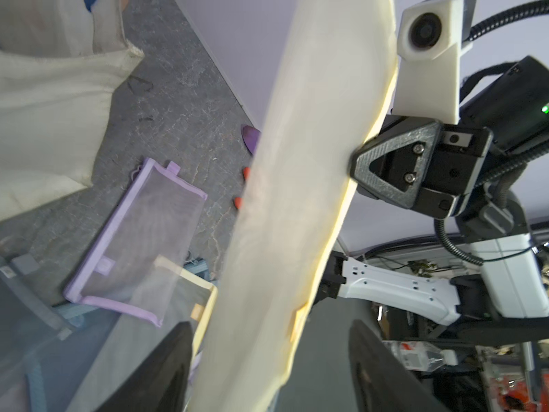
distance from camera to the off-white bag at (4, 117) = 155 mm.
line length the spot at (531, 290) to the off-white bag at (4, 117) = 554 mm.
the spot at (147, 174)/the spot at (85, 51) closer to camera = The spot at (85, 51).
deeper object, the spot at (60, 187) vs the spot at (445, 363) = The spot at (445, 363).
